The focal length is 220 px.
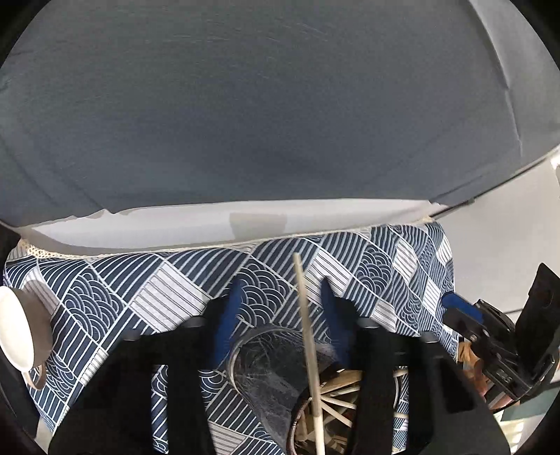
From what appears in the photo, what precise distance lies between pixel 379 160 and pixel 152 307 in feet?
1.026

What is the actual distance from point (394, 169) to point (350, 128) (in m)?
0.134

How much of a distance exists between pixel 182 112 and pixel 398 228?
437 millimetres

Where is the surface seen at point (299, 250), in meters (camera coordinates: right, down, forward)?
(0.029, 0.032, 0.302)

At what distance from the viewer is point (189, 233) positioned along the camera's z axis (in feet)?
0.911

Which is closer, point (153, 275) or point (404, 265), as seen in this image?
point (153, 275)

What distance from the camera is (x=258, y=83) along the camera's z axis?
0.333 ft

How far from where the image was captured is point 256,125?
0.139 m

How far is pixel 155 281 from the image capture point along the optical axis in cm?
21.4

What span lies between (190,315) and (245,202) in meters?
0.163

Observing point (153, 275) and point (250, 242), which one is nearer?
point (153, 275)

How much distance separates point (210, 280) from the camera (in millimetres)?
243

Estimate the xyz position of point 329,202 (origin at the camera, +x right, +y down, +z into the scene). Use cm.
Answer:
(8.2, -4.1, 34.5)

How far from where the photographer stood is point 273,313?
0.862 feet

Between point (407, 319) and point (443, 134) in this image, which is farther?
point (407, 319)

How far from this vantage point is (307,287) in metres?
0.289

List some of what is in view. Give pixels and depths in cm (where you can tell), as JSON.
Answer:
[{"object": "grey backdrop", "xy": [280, 122], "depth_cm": 14.0}, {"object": "white mug", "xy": [17, 332]}, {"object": "dark metal cup", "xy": [265, 377], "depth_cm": 22.3}]

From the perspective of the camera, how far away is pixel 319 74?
0.326 ft
